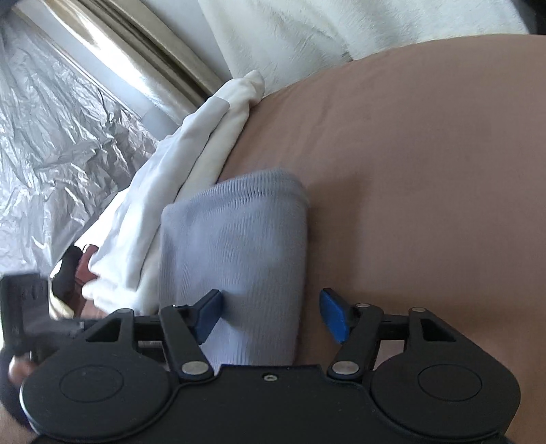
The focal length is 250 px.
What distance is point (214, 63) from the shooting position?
40.14 inches

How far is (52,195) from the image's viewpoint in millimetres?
656

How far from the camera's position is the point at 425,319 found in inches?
2.99

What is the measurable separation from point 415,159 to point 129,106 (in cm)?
114.4

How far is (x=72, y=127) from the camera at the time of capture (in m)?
0.721

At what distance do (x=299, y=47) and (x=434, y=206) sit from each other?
0.586 meters

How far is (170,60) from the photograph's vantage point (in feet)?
2.979

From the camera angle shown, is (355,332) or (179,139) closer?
(355,332)

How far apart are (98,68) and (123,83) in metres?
0.152

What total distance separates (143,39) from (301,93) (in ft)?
3.237

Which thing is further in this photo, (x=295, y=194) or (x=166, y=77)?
(x=166, y=77)

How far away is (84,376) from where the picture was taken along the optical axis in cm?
4.4

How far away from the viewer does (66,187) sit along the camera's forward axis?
2.299 ft

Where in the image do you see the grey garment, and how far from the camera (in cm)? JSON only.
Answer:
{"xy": [239, 256], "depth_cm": 14.8}

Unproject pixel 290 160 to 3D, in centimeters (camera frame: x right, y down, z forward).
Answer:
(2.6, -8.4, 27.6)

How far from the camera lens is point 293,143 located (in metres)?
0.295

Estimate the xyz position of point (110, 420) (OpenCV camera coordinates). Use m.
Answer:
(-0.032, 0.038, 0.034)

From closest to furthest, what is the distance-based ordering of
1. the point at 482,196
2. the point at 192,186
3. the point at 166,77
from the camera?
the point at 482,196 < the point at 192,186 < the point at 166,77

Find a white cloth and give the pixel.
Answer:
[164, 205]
